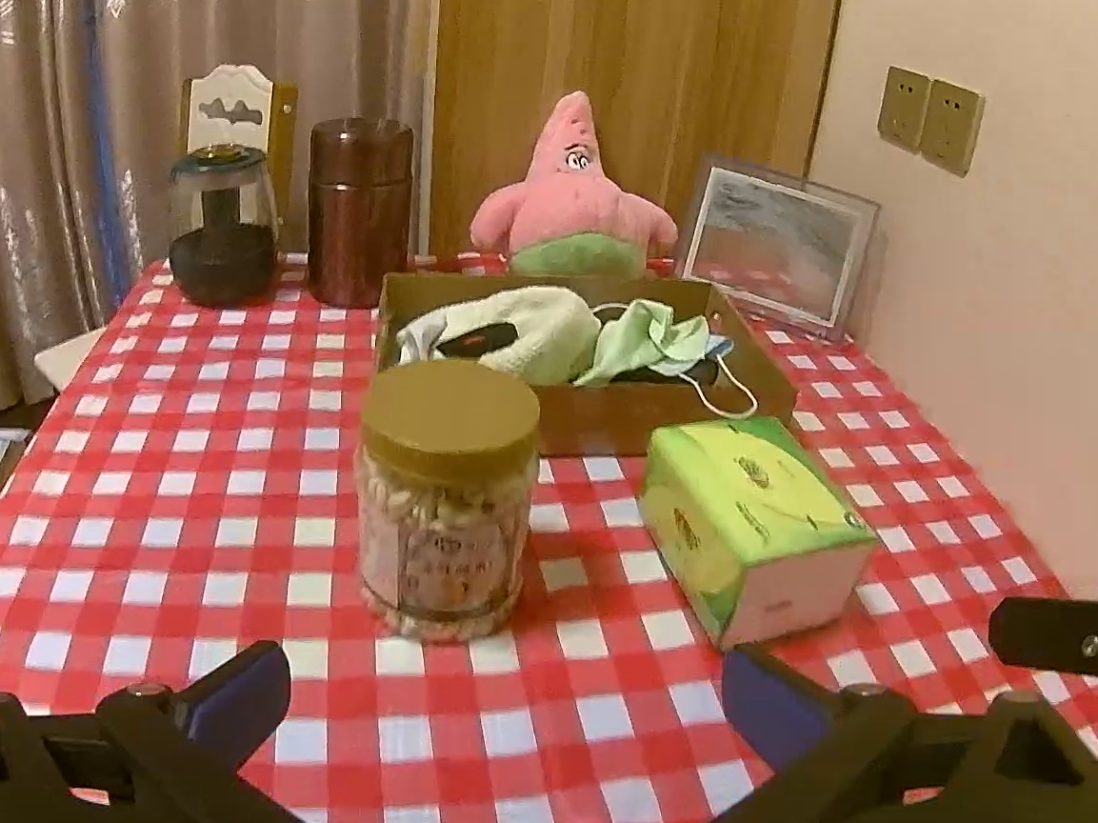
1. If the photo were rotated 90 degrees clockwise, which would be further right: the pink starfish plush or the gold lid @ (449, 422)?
the pink starfish plush
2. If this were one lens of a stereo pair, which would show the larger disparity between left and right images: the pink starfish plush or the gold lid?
the gold lid
